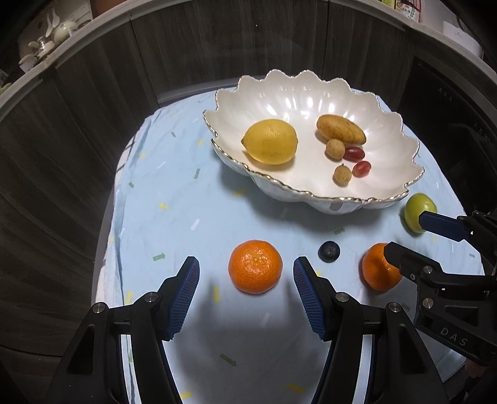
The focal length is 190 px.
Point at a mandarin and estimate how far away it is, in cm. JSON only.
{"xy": [256, 264], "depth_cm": 14.4}
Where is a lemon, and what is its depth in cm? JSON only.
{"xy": [271, 140], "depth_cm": 19.0}
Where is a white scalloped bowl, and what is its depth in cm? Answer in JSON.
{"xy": [297, 100], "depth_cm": 27.8}
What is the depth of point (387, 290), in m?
0.133
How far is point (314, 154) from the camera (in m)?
0.237
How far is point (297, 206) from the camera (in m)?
0.205
